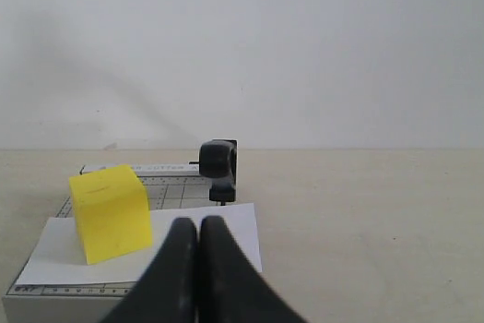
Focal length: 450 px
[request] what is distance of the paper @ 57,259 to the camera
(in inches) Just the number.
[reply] 16.5
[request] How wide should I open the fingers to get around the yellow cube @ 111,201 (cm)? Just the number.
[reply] 6.3
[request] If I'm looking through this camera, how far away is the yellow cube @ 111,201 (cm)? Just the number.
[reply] 40.0
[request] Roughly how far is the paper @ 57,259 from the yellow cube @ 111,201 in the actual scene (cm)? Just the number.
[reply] 7.9
